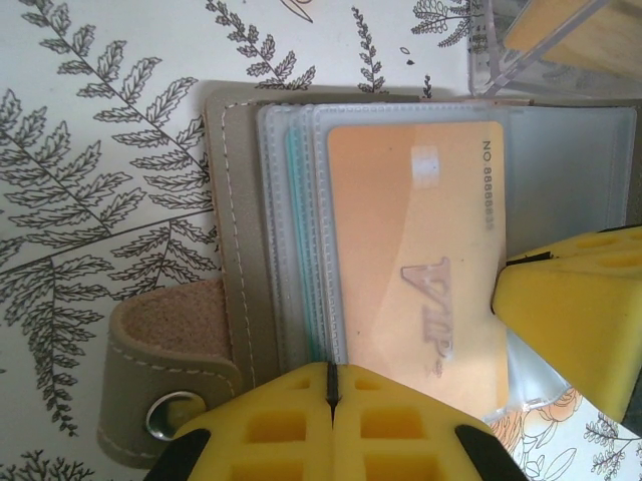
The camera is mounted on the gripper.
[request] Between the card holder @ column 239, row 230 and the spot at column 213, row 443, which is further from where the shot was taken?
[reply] The card holder @ column 239, row 230
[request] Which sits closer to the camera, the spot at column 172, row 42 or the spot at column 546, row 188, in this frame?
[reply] The spot at column 172, row 42
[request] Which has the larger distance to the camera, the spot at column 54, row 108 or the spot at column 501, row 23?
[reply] The spot at column 501, row 23
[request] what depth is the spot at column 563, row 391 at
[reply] 138 millimetres
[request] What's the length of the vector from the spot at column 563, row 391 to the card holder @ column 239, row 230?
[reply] 128 millimetres
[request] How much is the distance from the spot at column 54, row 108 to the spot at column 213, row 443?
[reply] 68 millimetres
